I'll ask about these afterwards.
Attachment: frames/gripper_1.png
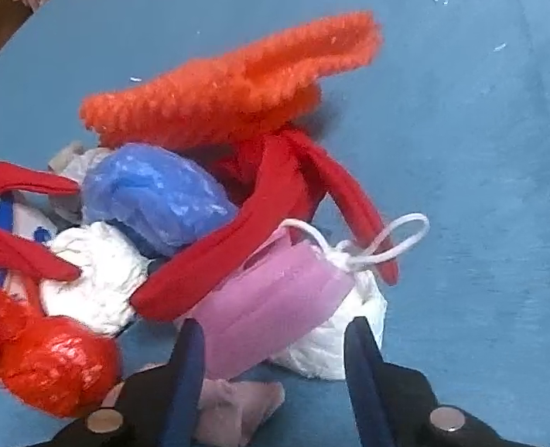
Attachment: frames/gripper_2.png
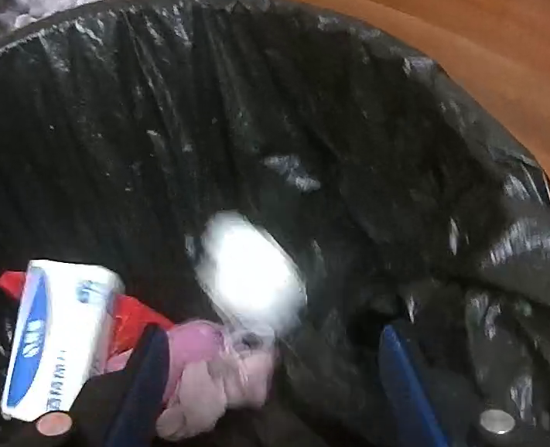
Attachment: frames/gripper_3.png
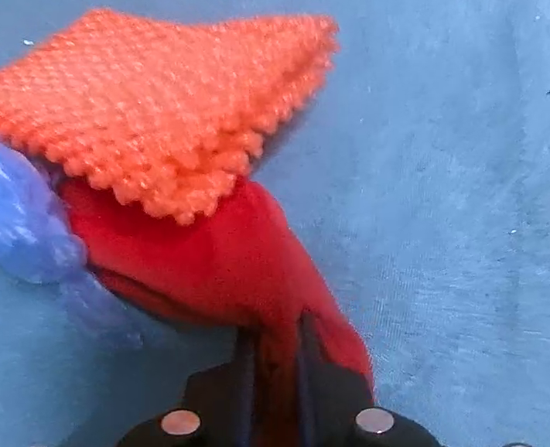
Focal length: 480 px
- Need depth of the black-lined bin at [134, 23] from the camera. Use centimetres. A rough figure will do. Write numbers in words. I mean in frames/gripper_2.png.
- Twenty-three centimetres
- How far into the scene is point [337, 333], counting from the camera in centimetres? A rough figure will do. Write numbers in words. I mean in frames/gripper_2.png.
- Twenty-four centimetres
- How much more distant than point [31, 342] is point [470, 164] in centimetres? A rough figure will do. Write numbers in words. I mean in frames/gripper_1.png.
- Eight centimetres
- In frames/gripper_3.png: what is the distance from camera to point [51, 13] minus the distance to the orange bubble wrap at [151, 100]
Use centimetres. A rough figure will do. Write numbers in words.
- Fourteen centimetres
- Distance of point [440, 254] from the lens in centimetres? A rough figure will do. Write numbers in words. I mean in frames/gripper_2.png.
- Sixteen centimetres
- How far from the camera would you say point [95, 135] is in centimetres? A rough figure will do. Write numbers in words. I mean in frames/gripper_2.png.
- Twenty-six centimetres
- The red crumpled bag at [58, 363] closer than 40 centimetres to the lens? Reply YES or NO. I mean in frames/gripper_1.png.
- YES
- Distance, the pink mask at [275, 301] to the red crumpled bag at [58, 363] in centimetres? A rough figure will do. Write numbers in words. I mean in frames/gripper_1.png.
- Nine centimetres
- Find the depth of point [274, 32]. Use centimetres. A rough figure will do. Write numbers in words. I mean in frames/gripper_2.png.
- Twenty-two centimetres
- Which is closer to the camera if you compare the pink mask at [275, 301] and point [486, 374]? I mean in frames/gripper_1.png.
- The pink mask at [275, 301]
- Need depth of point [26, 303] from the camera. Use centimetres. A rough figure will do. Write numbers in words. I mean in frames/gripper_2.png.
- Twenty-seven centimetres
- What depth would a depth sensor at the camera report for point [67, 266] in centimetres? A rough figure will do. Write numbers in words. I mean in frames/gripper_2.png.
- Twenty-eight centimetres
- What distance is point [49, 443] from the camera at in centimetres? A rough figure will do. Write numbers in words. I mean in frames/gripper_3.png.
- Fifteen centimetres
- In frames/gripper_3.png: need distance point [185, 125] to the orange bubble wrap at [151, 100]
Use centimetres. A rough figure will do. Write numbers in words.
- Two centimetres
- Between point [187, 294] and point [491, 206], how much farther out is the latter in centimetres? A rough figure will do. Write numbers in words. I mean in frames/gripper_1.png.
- Seven centimetres
